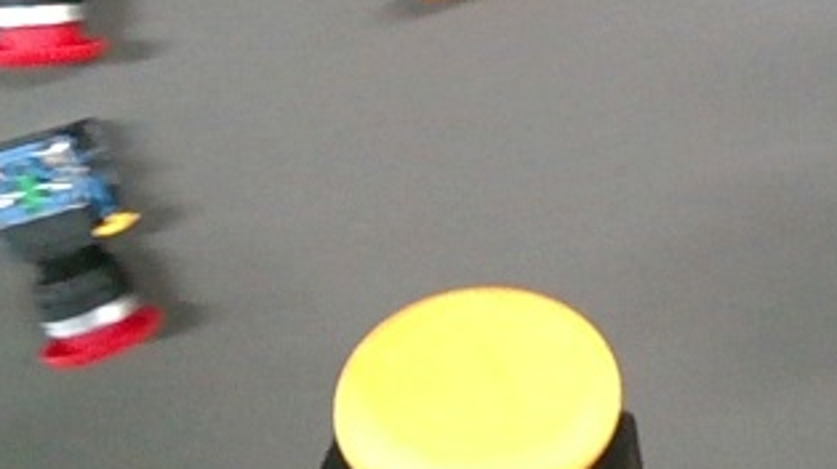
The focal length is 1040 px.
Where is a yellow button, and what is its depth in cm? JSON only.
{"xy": [478, 401], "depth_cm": 13.4}
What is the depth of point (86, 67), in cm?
34.2
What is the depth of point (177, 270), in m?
0.361
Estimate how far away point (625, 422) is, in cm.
15.8
